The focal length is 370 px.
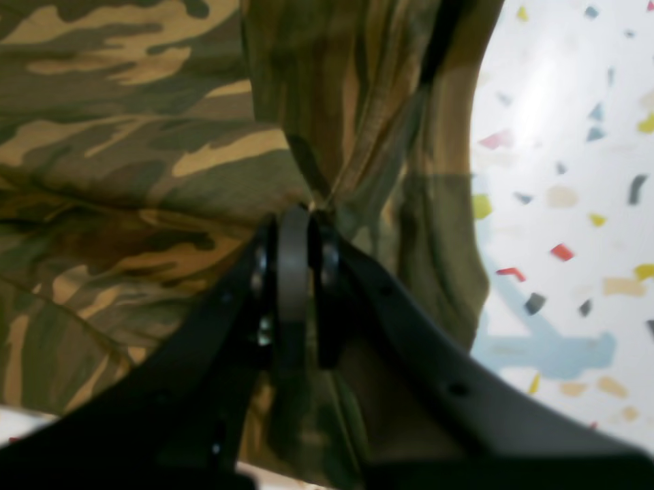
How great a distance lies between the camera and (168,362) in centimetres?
6.2

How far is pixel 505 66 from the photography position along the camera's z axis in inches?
7.04

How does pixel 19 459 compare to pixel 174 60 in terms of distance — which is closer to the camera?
pixel 19 459

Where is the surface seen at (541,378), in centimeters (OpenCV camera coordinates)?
(9.5, 6.0, 17.2)

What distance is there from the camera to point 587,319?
173 millimetres

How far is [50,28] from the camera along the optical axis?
0.178m

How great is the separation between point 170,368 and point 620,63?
22.7 cm

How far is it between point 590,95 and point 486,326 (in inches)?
4.62

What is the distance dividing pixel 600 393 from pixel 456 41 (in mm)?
170

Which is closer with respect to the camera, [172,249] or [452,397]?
[452,397]

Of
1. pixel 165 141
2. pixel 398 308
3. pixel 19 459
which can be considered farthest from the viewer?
pixel 165 141

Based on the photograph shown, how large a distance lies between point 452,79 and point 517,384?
14.0 centimetres

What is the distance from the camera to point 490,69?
17.9cm

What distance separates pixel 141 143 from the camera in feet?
0.560

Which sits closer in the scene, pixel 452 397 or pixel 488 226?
pixel 452 397

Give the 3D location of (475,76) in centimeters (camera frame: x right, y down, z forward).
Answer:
(6.8, -7.7, 17.5)

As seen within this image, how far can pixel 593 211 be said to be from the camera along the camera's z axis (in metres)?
0.177

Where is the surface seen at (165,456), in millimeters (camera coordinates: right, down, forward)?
(-22, 29, 49)

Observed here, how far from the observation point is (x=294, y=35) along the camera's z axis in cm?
17.8

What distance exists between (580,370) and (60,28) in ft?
0.973

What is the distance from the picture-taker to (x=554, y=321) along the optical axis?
174mm

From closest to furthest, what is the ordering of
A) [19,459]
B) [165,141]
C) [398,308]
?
[19,459] < [398,308] < [165,141]

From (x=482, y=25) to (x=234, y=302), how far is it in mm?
175
